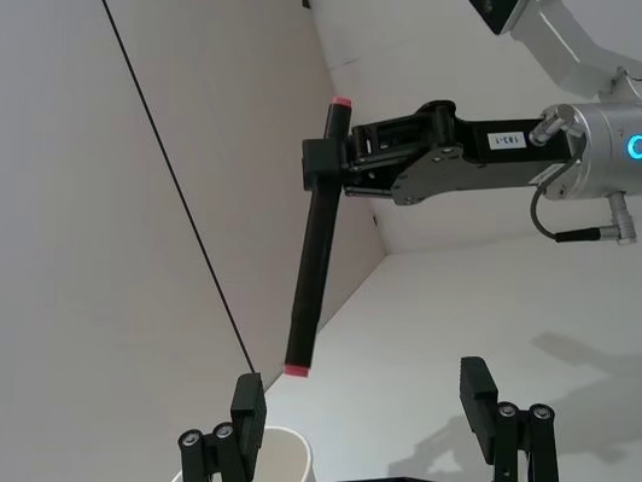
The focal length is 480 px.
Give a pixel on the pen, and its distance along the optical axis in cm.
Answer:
(315, 244), 25.6 cm

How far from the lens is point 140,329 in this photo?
0.451m

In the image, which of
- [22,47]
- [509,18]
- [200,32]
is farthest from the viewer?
[200,32]

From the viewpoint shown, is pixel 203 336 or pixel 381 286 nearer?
pixel 203 336

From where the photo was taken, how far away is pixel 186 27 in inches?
21.17

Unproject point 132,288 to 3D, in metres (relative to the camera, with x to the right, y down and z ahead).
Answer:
(-0.174, 0.043, 0.448)

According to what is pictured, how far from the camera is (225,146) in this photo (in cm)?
57.4

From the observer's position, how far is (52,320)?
386mm

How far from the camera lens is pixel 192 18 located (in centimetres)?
54.8

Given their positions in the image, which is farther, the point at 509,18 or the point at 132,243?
the point at 132,243

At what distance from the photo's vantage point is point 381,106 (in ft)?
2.561

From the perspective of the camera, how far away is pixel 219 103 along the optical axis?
57.1 cm

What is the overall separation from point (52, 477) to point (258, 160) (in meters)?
0.398

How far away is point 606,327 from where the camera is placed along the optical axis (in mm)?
490

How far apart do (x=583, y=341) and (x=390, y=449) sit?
235 mm

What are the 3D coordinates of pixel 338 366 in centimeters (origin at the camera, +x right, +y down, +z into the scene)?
(2.1, 14.7, 56.2)

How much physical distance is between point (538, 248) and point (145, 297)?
57.7cm

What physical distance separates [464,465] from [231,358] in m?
0.277
